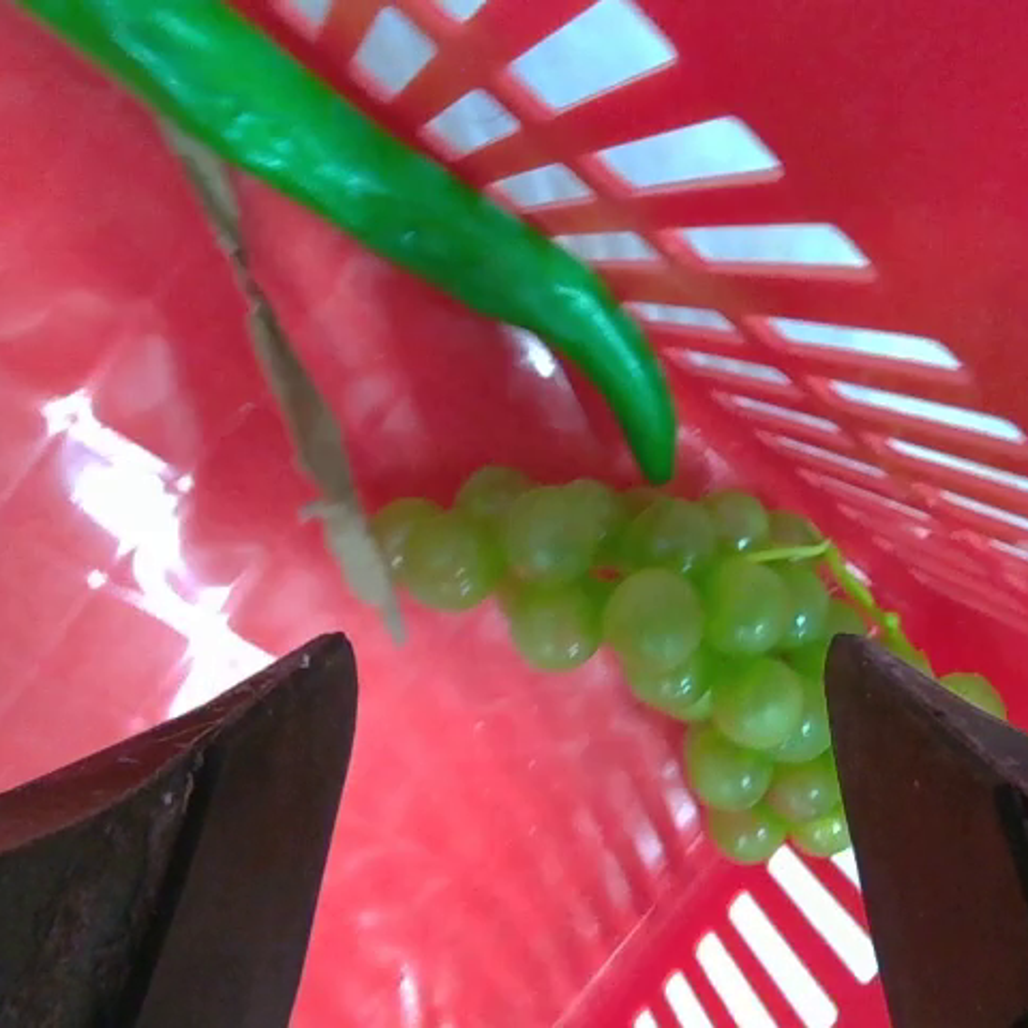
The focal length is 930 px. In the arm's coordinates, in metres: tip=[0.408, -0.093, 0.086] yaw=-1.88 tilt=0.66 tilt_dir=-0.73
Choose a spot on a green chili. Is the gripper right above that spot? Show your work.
Green chili: pixel (189, 54)
Spot straight below the gripper: (552, 597)
Gap right in the picture ~ -0.054 m
Gap up in the picture ~ 0.091 m
Picture right, in the arm's axes = (cos(yaw), sin(yaw)) = (cos(-1.88), sin(-1.88)) = (-0.304, -0.953)
Picture up, in the arm's axes = (-sin(yaw), cos(yaw)) = (0.953, -0.304)
Move = gap right * picture right + gap up * picture up = -0.054 * (-0.304, -0.953) + 0.091 * (0.953, -0.304) = (0.103, 0.024) m
Target = tip + move = (0.408, -0.093) + (0.103, 0.024) = (0.511, -0.069) m
Distance to move = sqrt(0.103**2 + 0.024**2) = 0.106 m
Lined up (within 0.02 m)? 0.106 >= 0.02, so no
